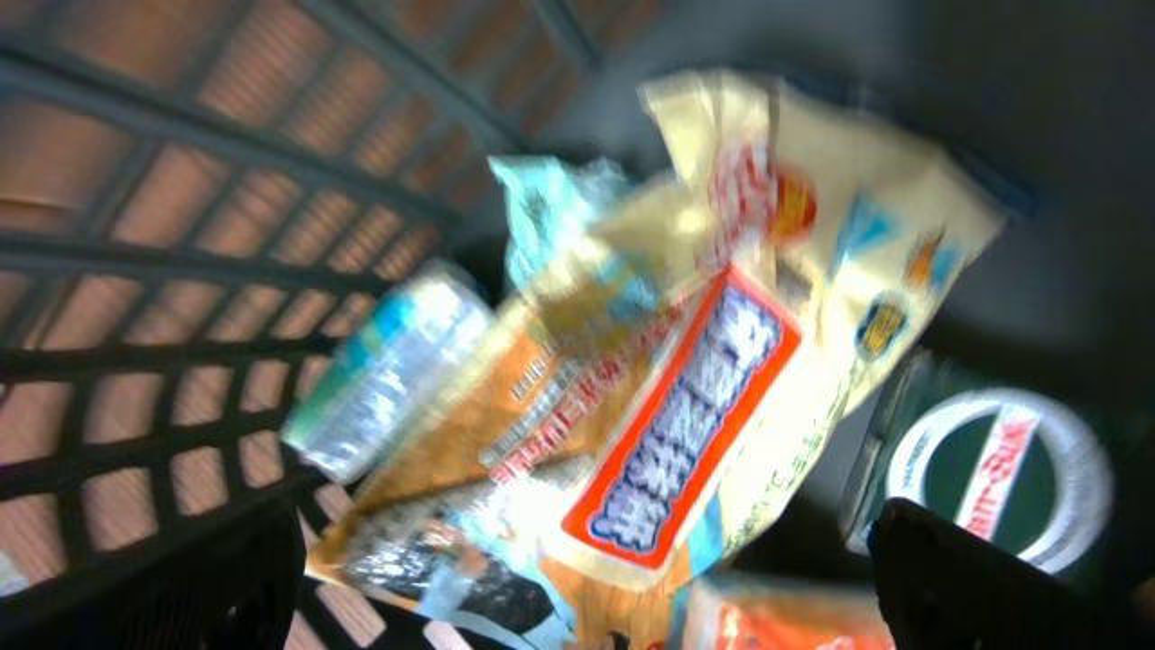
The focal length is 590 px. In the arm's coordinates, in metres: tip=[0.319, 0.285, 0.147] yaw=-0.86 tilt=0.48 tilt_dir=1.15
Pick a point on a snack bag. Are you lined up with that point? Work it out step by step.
Snack bag: at (627, 425)
Where the gripper would land: (635, 436)
Offset right in the picture ≈ -0.002 m
Offset up in the picture ≈ 0.003 m
Picture right, in the arm's axes = (cos(yaw), sin(yaw)) = (cos(-0.86), sin(-0.86)) = (0.652, -0.758)
Picture up, in the arm's axes = (-sin(yaw), cos(yaw)) = (0.758, 0.652)
Move = offset right × picture right + offset up × picture up = -0.002 × (0.652, -0.758) + 0.003 × (0.758, 0.652) = (0.001, 0.003) m
New position = tip + move = (0.319, 0.285) + (0.001, 0.003) = (0.320, 0.288) m
Distance to move = √(0.001² + 0.003²) = 0.003 m
Lined up (within 0.02 m)? 0.003 < 0.02, so yes
